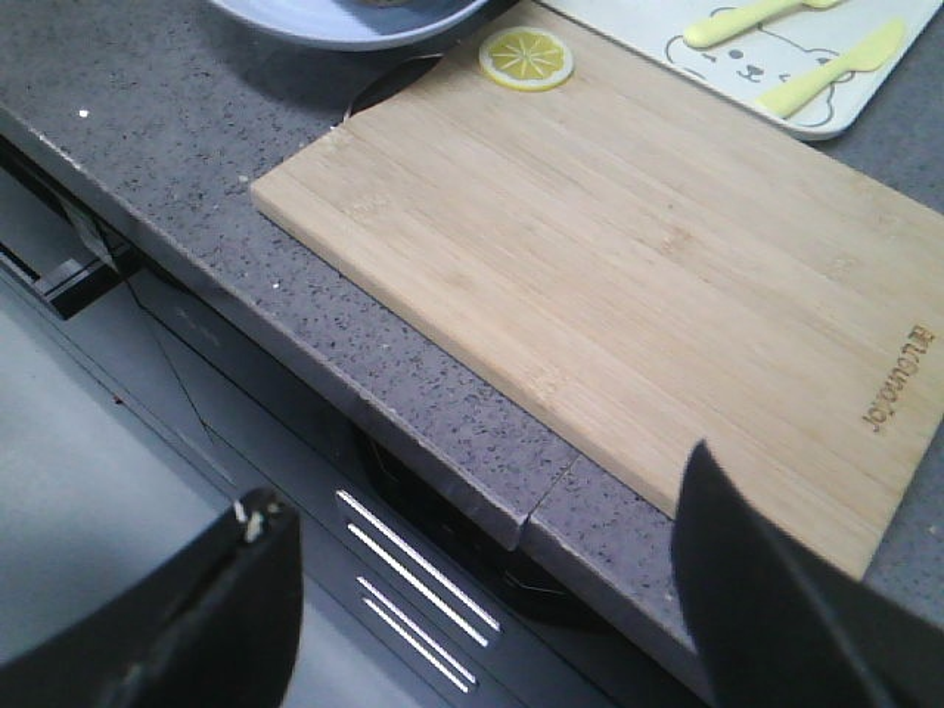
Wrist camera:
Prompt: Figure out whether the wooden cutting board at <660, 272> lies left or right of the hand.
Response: Right.

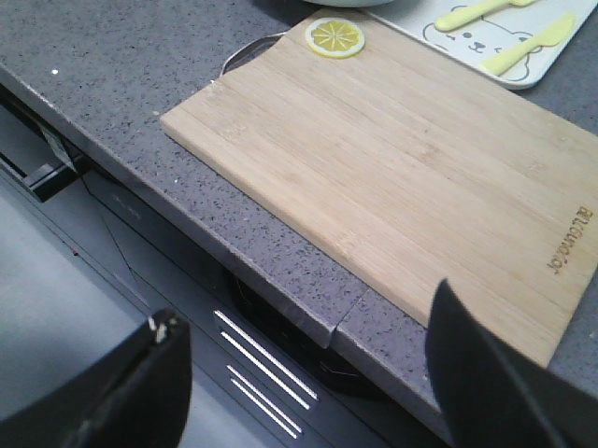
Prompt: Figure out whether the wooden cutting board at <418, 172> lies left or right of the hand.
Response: Right.

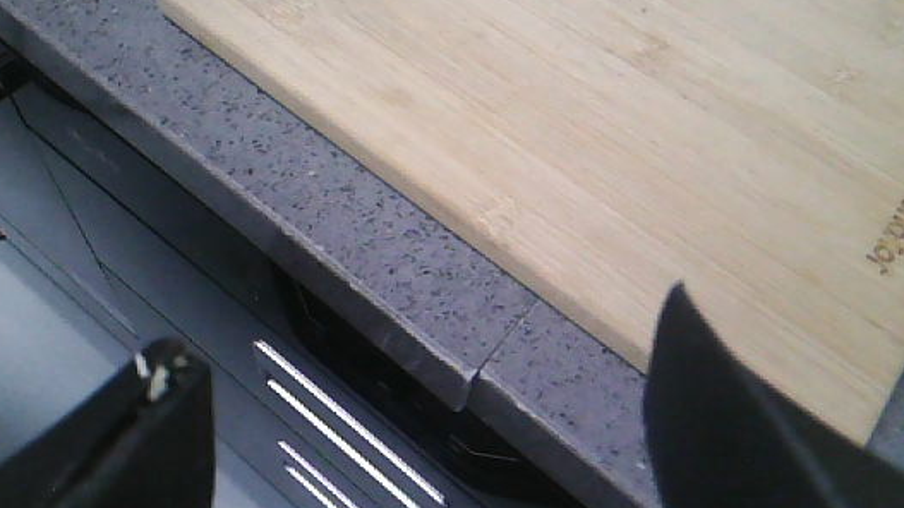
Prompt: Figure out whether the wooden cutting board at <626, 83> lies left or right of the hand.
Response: Right.

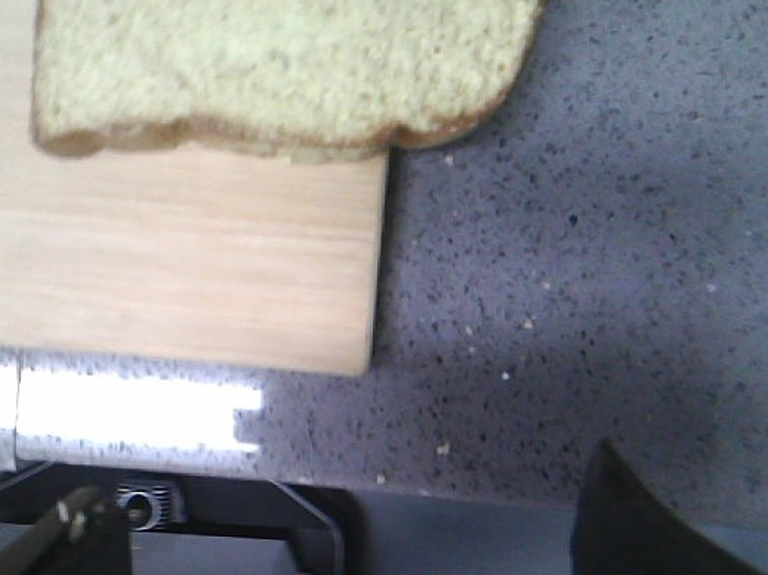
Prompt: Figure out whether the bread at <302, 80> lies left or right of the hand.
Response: Left.

